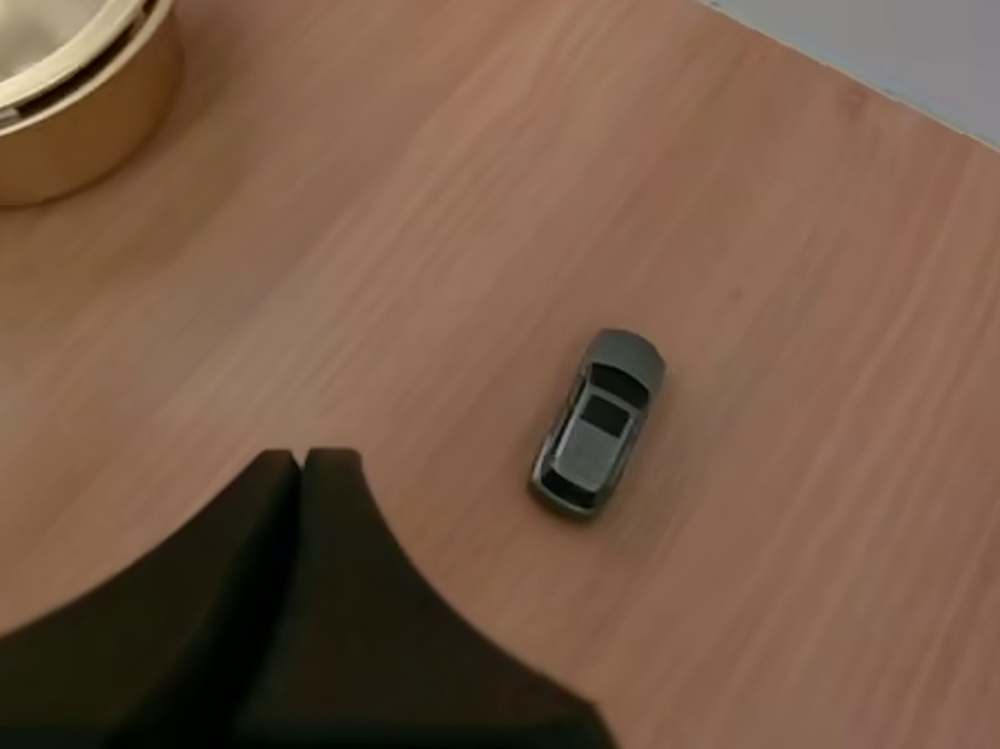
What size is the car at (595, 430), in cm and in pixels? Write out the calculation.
Actual size ≈ 6.5 cm
Endpoints: (558, 508), (640, 337)
Size in pixels = √((640 − 558)² + (508 − 337)²) = 190 px
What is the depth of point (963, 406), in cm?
29.5
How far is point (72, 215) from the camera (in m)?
0.341
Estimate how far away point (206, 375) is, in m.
0.308
